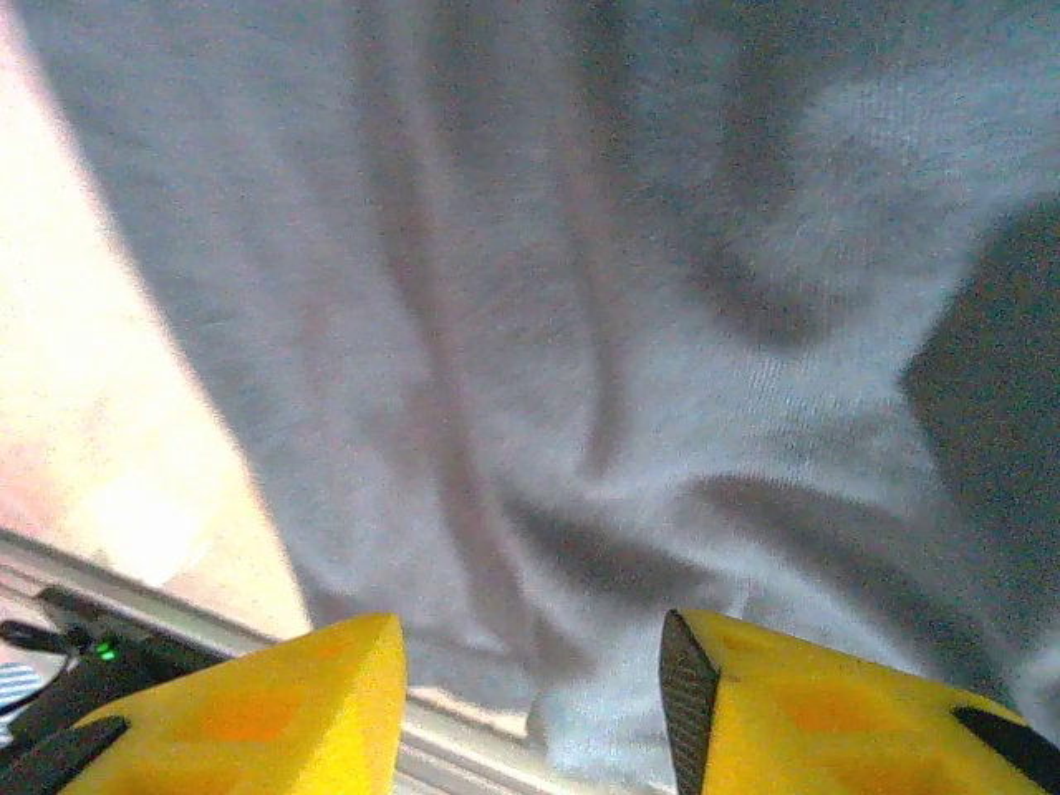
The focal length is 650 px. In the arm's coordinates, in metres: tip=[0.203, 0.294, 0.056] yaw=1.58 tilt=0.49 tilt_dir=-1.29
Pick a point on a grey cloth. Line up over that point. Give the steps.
Grey cloth: pixel (550, 297)
Spot straight below the gripper: (645, 449)
Offset right in the picture ≈ -0.021 m
Offset up in the picture ≈ 0.029 m
Picture right, in the arm's axes = (cos(yaw), sin(yaw)) = (cos(1.58), sin(1.58)) = (-0.009, 1.000)
Picture up, in the arm's axes = (-sin(yaw), cos(yaw)) = (-1.000, -0.009)
Move = offset right · picture right + offset up · picture up = -0.021 · (-0.009, 1.000) + 0.029 · (-1.000, -0.009) = (-0.029, -0.021) m
Target = tip + move = (0.203, 0.294) + (-0.029, -0.021) = (0.174, 0.273) m
Distance to move = √((-0.029)² + (-0.021)²) = 0.036 m
Lined up already (within 0.02 m)? 0.036 ≥ 0.02, so no
